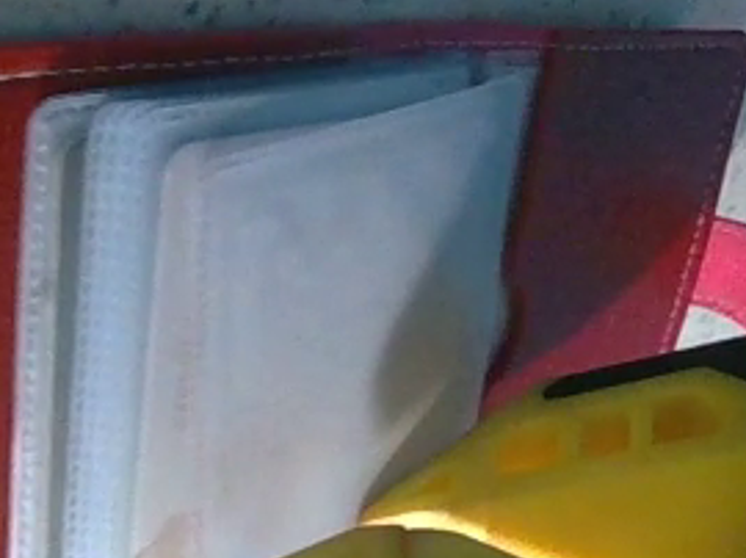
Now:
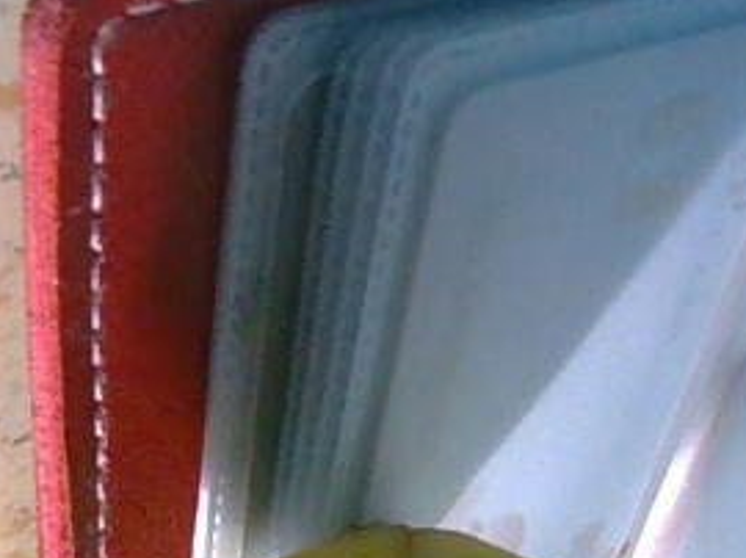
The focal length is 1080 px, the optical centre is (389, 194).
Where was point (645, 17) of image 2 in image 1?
[330, 98]
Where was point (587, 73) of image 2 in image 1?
[292, 133]
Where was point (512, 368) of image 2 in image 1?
[284, 338]
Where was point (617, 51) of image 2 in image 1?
[313, 119]
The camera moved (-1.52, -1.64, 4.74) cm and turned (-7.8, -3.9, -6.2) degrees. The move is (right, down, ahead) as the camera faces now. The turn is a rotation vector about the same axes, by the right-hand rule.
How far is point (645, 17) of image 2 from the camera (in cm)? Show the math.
Match in image 1: (330, 98)
Lens distortion: small
Without the rotation = (330, 98) rotated by (7.8, 3.9, 6.2) degrees = (422, -55)
Disparity in x = 422 - 645 = -223 px
Pixels from centre = 422 - 389 = 33 px
Depth = (focal length · move right - pixels from centre · move ahead) / disparity = (1080 · (-1.52) - 33 · 4.74) / (-223) = (-1641.6 - 156.42) / (-223) = -1798.02 / (-223) = 8.1 cm
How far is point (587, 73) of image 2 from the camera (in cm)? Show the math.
Match in image 1: (292, 133)
Lens distortion: small
Without the rotation = (292, 133) rotated by (7.8, 3.9, 6.2) degrees = (380, -22)
Disparity in x = 380 - 587 = -207 px
Pixels from centre = 380 - 389 = -9 px
Depth = (focal length · move right - pixels from centre · move ahead) / disparity = (1080 · (-1.52) - (-9) · 4.74) / (-207) = (-1641.6 - (-42.66)) / (-207) = -1598.94 / (-207) = 7.7 cm
